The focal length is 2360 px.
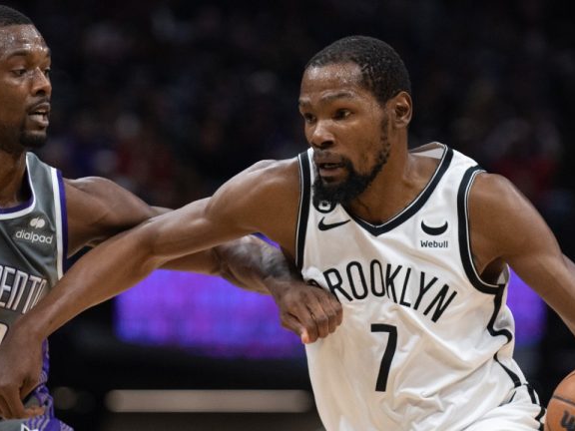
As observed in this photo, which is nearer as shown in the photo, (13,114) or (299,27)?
(13,114)

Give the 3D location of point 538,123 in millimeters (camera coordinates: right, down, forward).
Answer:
(2473, -910, 23199)

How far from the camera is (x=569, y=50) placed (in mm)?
26115

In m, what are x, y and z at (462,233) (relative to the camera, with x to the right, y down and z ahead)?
(0.63, 0.07, 8.48)

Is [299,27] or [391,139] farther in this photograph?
[299,27]

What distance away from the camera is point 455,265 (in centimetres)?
849

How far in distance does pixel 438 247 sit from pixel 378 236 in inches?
10.3

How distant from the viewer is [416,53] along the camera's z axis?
25130mm

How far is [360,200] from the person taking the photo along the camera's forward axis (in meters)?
8.83

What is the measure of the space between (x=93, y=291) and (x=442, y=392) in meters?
1.34

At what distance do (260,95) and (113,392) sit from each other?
5929 mm

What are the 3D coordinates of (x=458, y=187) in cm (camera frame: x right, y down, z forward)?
(62, -10, 860)

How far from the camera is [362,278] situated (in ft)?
28.3

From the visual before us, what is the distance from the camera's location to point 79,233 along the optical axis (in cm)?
920

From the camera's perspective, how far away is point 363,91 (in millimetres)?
8475

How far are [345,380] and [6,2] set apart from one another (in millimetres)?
15751

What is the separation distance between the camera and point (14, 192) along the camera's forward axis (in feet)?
29.6

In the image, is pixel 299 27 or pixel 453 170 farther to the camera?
pixel 299 27

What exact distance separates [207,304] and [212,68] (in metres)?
5.70

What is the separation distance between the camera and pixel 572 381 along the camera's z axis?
792 cm

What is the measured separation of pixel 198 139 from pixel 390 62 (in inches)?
499
